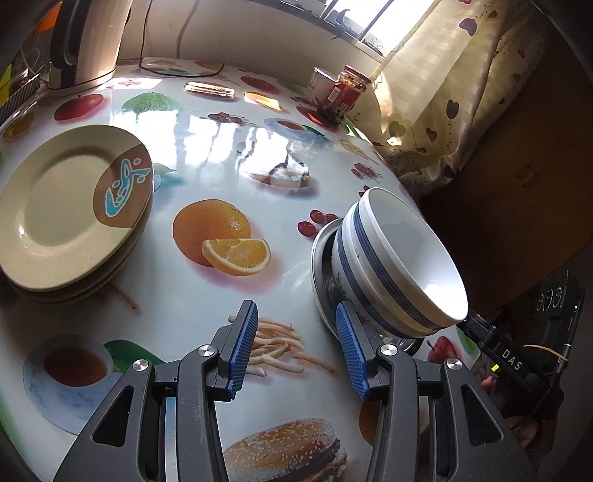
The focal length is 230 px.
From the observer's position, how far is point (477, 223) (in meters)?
0.763

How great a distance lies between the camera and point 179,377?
6.3 centimetres

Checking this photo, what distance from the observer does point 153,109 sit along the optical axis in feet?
0.703

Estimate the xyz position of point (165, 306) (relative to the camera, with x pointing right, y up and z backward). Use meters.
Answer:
(-0.083, -0.037, -0.126)

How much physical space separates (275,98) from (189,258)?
1.304ft

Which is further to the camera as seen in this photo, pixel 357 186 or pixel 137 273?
pixel 357 186

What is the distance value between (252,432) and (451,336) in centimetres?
28.4

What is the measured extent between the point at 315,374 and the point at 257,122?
1.064 feet

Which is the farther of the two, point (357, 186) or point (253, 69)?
point (253, 69)

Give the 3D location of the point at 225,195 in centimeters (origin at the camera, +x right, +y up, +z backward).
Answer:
(-6.3, 4.8, -19.6)

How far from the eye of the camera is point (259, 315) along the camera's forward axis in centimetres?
15.4

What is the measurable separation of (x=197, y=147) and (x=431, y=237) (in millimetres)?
245

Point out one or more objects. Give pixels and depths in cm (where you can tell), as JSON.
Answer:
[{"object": "metal bowl", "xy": [320, 260]}, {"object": "curtain", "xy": [456, 85], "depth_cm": 40.8}, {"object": "red jar", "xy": [347, 93], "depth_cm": 37.6}, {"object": "electric kettle", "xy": [89, 41]}]

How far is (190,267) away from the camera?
0.148 metres

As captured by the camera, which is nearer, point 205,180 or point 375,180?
point 205,180

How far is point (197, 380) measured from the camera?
63mm

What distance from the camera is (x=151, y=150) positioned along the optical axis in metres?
0.182

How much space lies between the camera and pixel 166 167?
18.1 cm
